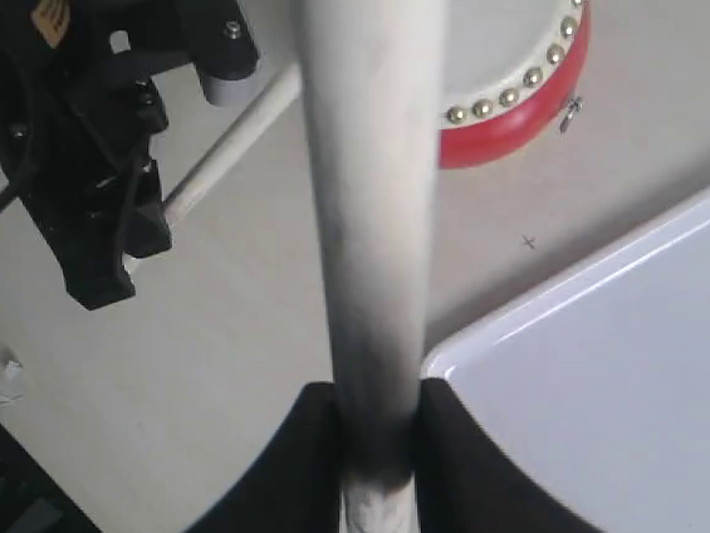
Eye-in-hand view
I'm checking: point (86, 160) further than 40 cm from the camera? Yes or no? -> No.
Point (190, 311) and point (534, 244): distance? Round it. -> Approx. 23 cm.
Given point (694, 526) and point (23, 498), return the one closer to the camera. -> Point (694, 526).
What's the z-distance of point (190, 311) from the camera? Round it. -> Approx. 41 cm.
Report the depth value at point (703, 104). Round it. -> Approx. 36 cm.
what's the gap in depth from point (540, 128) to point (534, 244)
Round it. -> Approx. 5 cm.
